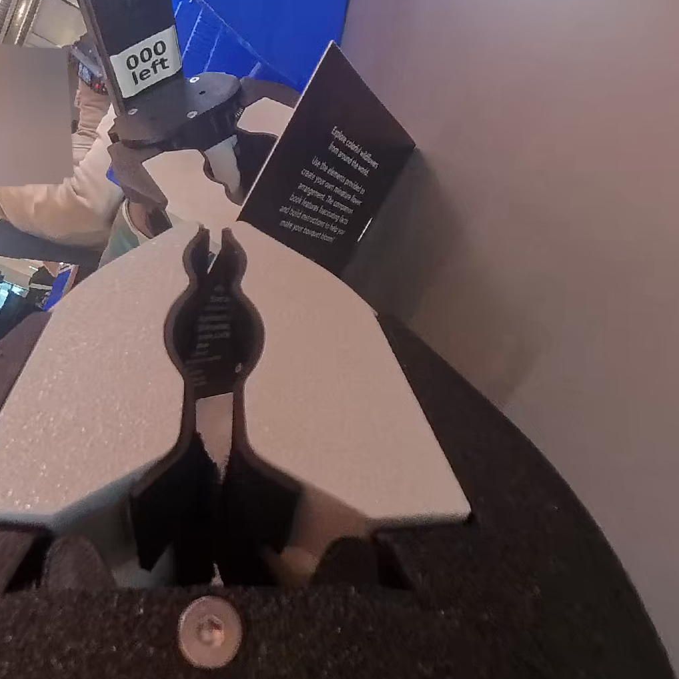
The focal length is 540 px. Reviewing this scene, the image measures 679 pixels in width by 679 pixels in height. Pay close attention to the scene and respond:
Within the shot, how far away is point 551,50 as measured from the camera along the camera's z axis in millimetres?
179

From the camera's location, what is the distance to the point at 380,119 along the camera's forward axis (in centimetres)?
19.3

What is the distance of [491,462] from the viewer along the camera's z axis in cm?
8.0

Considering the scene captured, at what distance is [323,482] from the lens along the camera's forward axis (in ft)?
0.24

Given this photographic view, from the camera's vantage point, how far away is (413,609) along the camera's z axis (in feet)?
0.19

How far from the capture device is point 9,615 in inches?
1.95

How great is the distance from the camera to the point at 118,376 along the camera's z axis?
7.9cm

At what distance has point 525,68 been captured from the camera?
7.31 inches

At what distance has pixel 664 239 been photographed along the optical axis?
0.13 meters
